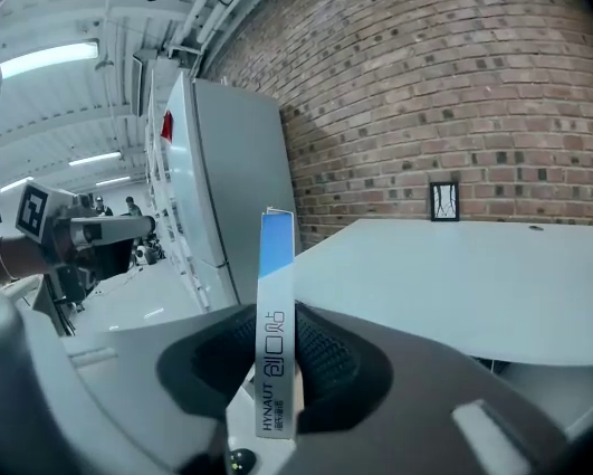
<question>If you stretched a string from the surface at (146, 255) straight to the surface at (418, 272), how long would it be (centimeters)? Round it.</question>
<answer>Approx. 421cm</answer>
<question>If you stretched a string from the surface at (261, 152) straight to the surface at (194, 302), how long would it be (centimeters)? Round it.</question>
<answer>Approx. 163cm</answer>
<question>If you stretched a string from the surface at (307, 224) straight to the surface at (394, 297), how long would it be (centimeters)? Round it.</question>
<answer>Approx. 82cm</answer>
<question>Is the surface at (146, 255) nearer the camera than the surface at (261, 152), or is it the reverse?</question>
<answer>The surface at (261, 152)</answer>
<question>Depth check: which is nearer the camera, the surface at (394, 297) or the surface at (418, 272)?</question>
<answer>The surface at (394, 297)</answer>
<question>For this image, determine the depth of the surface at (194, 302). Use centimeters. Round it.</question>
<answer>Approx. 154cm</answer>
<question>the camera and the surface at (252, 209) more than 200cm apart?</question>
<answer>No</answer>
